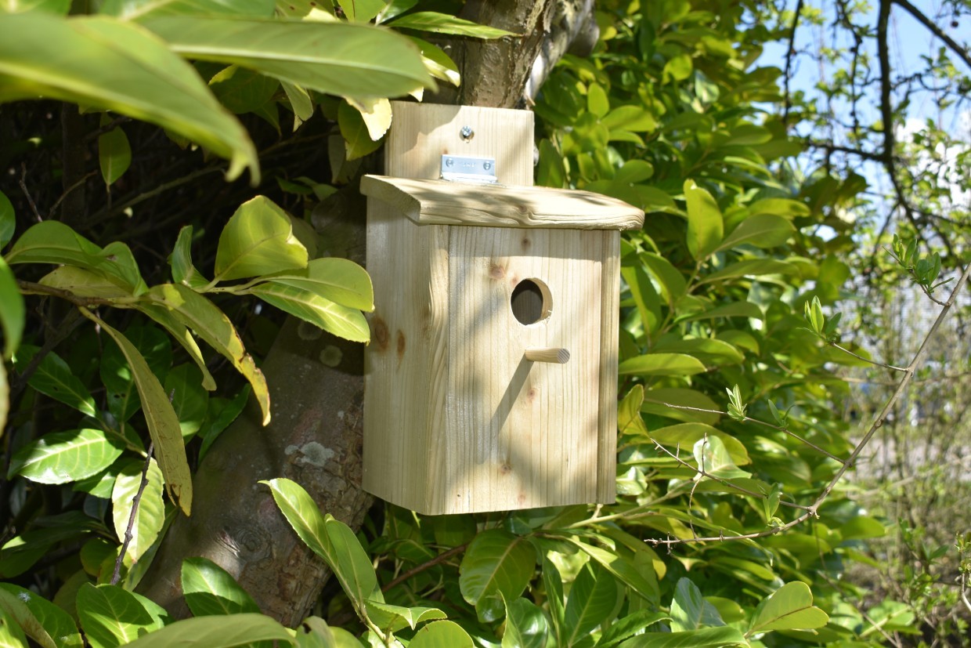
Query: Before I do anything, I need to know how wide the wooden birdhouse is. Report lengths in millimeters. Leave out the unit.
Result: 174
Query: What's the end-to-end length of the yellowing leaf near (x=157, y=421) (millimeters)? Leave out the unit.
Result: 139
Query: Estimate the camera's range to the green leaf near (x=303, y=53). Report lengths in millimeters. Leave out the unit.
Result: 588
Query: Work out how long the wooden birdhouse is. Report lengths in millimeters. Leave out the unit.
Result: 288
